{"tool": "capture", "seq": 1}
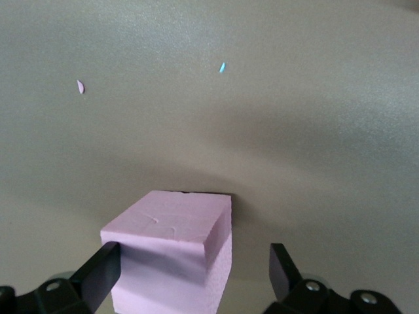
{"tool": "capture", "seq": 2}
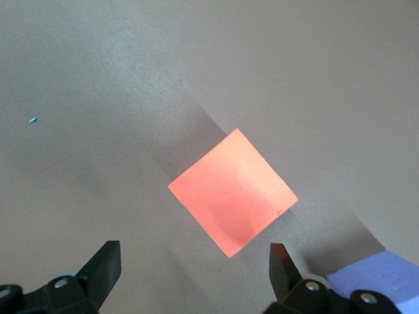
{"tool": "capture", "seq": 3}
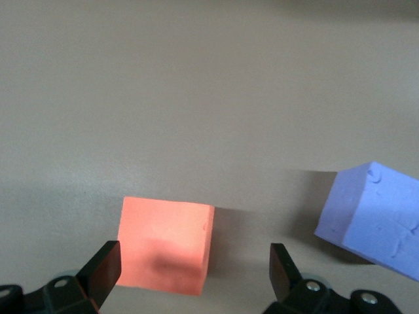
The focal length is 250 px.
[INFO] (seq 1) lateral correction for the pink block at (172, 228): left
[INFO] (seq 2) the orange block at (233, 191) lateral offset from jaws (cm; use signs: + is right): 2.5
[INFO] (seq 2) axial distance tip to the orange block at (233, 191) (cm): 0.9
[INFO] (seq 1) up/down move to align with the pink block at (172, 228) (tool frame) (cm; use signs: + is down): -2.5
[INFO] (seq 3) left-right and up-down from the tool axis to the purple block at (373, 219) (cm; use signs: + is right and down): (11.7, -2.2)
